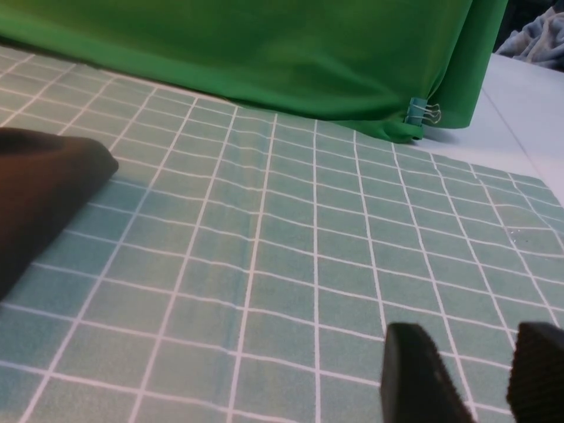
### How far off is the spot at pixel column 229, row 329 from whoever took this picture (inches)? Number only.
12.7

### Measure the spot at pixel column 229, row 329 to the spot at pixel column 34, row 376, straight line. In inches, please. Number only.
4.3

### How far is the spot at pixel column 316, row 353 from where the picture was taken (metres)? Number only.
0.326

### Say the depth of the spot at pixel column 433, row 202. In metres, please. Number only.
0.507

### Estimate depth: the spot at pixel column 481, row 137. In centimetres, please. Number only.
68.8

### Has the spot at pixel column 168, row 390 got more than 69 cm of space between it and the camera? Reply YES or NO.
NO

